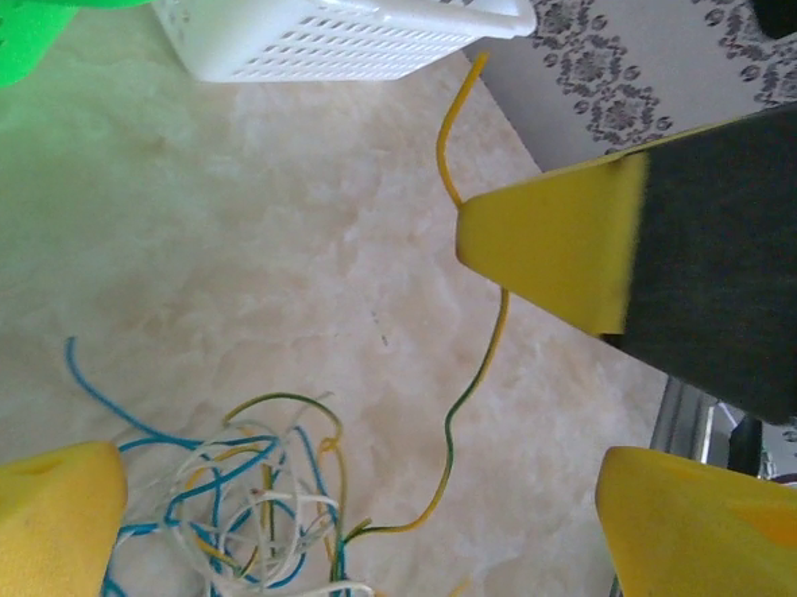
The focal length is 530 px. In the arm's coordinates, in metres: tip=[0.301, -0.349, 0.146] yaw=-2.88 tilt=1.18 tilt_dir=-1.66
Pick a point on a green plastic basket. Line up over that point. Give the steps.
Green plastic basket: pixel (19, 20)
Where the gripper would land: (116, 544)
Gap right in the picture ≈ -0.088 m
Gap up in the picture ≈ 0.136 m
Picture right, in the arm's axes = (cos(yaw), sin(yaw)) = (cos(-2.88), sin(-2.88)) = (-0.966, -0.259)
Picture up, in the arm's axes = (-sin(yaw), cos(yaw)) = (0.259, -0.966)
Move = gap right × picture right + gap up × picture up = -0.088 × (-0.966, -0.259) + 0.136 × (0.259, -0.966) = (0.120, -0.109) m
Target = tip + move = (0.301, -0.349) + (0.120, -0.109) = (0.421, -0.458) m
Length of the move = √(0.120² + (-0.109)²) = 0.162 m
Lined up to begin with (within 0.02 m)? 0.162 ≥ 0.02, so no
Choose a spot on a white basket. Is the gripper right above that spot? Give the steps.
White basket: pixel (252, 16)
Where the gripper would land: (116, 544)
Gap right in the picture ≈ -0.020 m, after correcting for the viewing angle (in raw pixels, the point is right of the landing spot)
Gap up in the picture ≈ 0.193 m
Picture right, in the arm's axes = (cos(yaw), sin(yaw)) = (cos(-2.88), sin(-2.88)) = (-0.966, -0.259)
Picture up, in the arm's axes = (-sin(yaw), cos(yaw)) = (0.259, -0.966)
Move = gap right × picture right + gap up × picture up = -0.020 × (-0.966, -0.259) + 0.193 × (0.259, -0.966) = (0.069, -0.181) m
Target = tip + move = (0.301, -0.349) + (0.069, -0.181) = (0.370, -0.530) m
Length of the move = √(0.069² + (-0.181)²) = 0.194 m
Lined up (within 0.02 m)? 0.194 ≥ 0.02, so no
